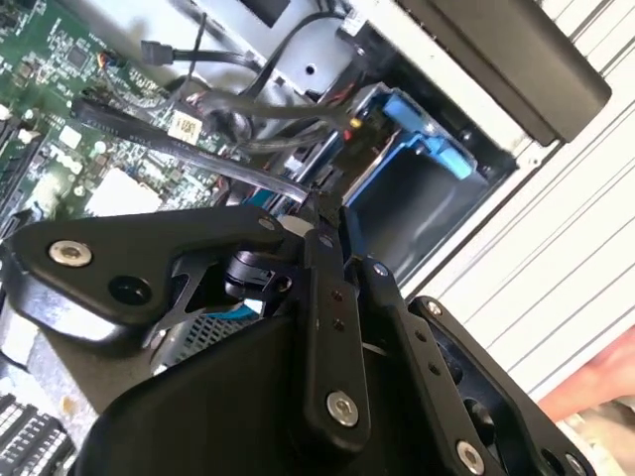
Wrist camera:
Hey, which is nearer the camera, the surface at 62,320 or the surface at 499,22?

Closer: the surface at 62,320

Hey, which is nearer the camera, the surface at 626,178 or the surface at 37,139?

Closer: the surface at 37,139

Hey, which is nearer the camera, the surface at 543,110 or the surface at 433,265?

Closer: the surface at 543,110

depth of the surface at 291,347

I'd say 8.1 centimetres.

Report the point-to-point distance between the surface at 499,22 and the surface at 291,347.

~14.0 centimetres

